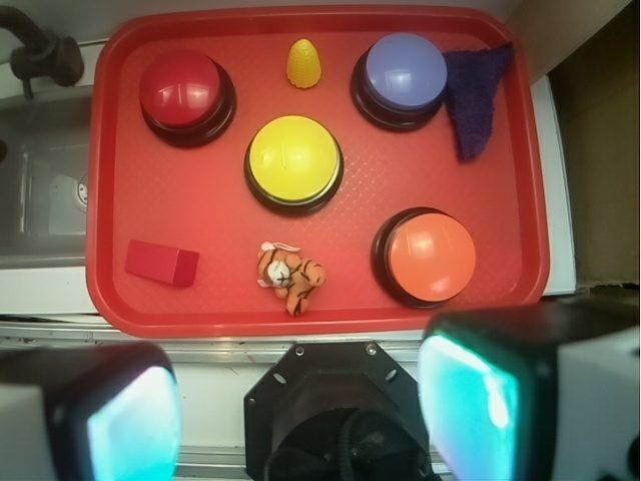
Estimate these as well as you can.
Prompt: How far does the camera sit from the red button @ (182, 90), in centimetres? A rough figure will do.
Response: About 28 centimetres.

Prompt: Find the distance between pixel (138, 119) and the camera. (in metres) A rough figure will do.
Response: About 0.31 metres.

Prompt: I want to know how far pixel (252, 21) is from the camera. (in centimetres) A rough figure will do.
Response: About 31 centimetres.

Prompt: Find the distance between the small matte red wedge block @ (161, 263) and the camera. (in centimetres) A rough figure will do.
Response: About 28 centimetres.

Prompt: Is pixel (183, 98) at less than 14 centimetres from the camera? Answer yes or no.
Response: No.

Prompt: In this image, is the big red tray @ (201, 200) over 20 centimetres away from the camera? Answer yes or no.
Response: Yes.

